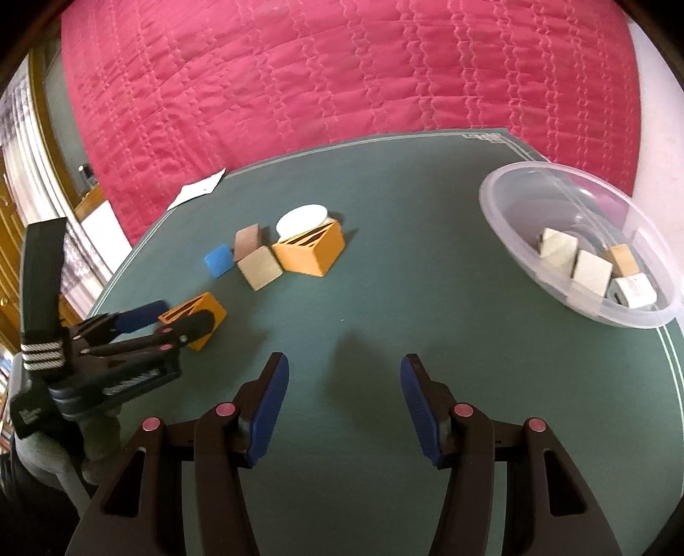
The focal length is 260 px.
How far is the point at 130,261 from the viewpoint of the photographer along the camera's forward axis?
0.381 metres

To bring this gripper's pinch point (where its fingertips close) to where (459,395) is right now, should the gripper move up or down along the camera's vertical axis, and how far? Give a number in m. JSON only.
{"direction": "down", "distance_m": 0.022}

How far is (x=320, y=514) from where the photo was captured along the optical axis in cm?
9.8

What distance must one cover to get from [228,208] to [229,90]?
0.311m

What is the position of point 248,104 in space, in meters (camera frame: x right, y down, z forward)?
(-0.205, -0.397, 0.441)

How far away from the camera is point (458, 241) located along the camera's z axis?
0.688 feet

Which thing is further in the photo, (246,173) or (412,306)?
(246,173)

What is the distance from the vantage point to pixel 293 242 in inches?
8.18

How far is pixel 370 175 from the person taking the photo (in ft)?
1.105

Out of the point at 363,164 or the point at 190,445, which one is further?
the point at 363,164

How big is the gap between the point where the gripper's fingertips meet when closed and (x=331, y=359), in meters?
0.036

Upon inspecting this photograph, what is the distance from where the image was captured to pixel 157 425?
60mm

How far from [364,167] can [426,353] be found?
12.04 inches

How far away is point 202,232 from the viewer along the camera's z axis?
0.351 meters

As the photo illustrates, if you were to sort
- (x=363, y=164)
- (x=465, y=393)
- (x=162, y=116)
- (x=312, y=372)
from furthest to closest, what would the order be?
(x=162, y=116) → (x=363, y=164) → (x=312, y=372) → (x=465, y=393)

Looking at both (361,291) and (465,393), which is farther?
(361,291)

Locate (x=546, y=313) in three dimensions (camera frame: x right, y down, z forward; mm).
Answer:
(140, 17, 142)

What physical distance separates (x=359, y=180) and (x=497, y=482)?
0.347 metres

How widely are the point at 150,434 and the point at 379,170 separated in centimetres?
37.4

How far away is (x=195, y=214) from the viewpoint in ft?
1.364

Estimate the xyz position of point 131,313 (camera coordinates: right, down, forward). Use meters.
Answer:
(-0.185, 0.021, 0.175)

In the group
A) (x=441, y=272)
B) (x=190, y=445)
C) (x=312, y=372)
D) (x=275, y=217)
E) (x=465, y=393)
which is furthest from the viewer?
(x=275, y=217)

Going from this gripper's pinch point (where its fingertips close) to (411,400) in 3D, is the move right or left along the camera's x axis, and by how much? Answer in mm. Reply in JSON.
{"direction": "right", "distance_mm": 25}

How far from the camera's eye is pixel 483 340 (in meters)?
0.145

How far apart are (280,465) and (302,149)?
22.06 inches

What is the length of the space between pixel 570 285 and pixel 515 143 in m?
0.388

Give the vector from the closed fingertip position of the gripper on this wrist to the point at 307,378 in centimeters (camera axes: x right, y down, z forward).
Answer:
(-2.4, 1.9, 2.8)
